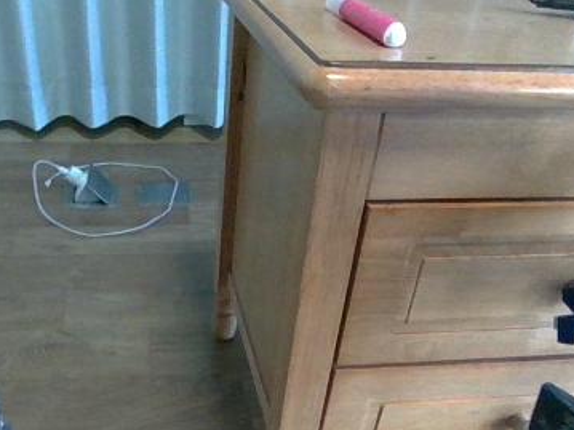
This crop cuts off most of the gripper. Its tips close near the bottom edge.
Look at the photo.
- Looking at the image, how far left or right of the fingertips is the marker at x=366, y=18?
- Right 11.1 centimeters.
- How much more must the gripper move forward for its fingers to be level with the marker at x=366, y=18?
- 40.3 centimeters.
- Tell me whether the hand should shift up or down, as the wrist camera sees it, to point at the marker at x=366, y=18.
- Up.
